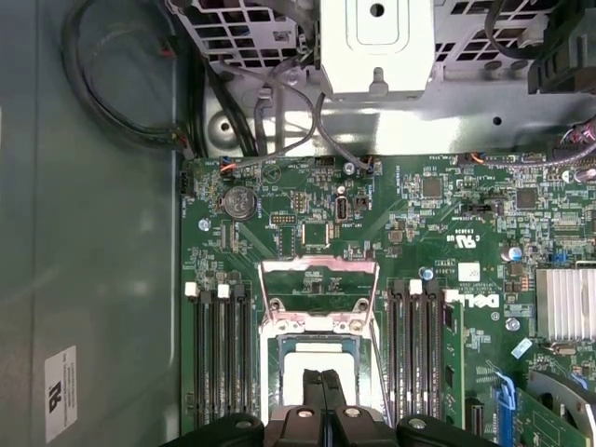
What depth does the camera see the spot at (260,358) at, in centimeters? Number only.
23.6
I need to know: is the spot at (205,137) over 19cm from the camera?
Yes.
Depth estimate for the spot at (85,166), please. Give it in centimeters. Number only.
15.0
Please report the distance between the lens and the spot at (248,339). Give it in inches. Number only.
9.2
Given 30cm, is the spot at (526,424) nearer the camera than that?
Yes.
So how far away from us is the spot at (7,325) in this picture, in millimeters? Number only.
113
